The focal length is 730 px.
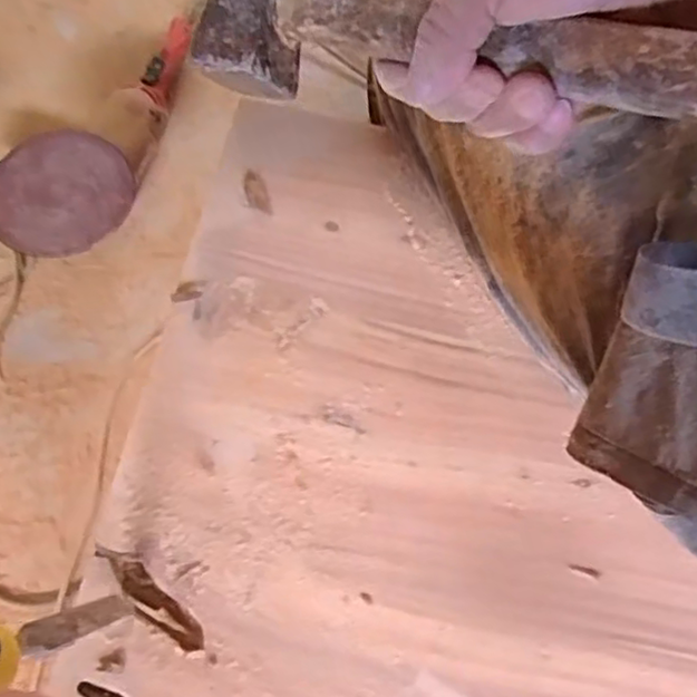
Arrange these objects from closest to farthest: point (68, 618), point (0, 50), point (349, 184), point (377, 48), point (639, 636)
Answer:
point (377, 48) → point (68, 618) → point (639, 636) → point (349, 184) → point (0, 50)

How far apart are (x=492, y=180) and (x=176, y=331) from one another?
0.224 m

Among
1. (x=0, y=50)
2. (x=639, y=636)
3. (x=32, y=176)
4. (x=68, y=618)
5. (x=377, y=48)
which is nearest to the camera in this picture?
(x=377, y=48)

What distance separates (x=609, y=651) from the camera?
0.432m

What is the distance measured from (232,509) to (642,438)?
239 mm

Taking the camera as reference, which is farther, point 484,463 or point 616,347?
point 484,463

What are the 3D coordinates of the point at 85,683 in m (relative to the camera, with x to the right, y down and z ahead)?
(-0.144, 0.182, 0.429)

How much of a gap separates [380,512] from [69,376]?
663 mm

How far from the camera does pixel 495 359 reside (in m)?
0.476

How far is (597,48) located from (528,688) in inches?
13.46

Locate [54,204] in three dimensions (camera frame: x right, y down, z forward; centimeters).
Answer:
(-36.6, -18.2, 91.7)

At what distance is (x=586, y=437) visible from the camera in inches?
14.09

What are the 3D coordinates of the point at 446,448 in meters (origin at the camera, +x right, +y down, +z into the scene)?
(0.061, 0.060, 0.459)

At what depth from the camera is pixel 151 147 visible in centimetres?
107.7

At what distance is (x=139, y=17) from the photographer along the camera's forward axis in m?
1.187

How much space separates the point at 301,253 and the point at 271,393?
98 mm

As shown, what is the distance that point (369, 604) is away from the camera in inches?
17.19

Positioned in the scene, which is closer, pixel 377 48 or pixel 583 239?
pixel 377 48

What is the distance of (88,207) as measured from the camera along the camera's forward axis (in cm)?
91.2

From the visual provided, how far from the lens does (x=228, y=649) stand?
43.1 cm

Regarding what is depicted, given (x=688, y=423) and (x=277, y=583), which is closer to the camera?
(x=688, y=423)

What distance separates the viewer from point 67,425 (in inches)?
38.35

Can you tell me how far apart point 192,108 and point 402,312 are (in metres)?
0.724
